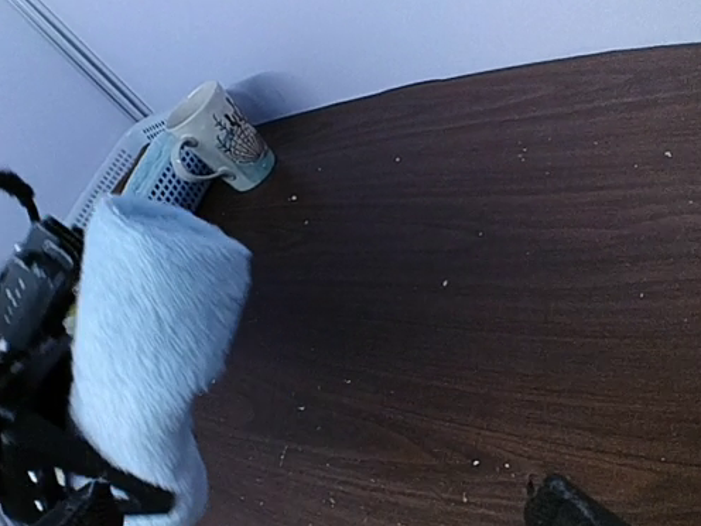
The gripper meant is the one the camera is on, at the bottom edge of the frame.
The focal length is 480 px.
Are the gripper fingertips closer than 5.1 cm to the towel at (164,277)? Nope.
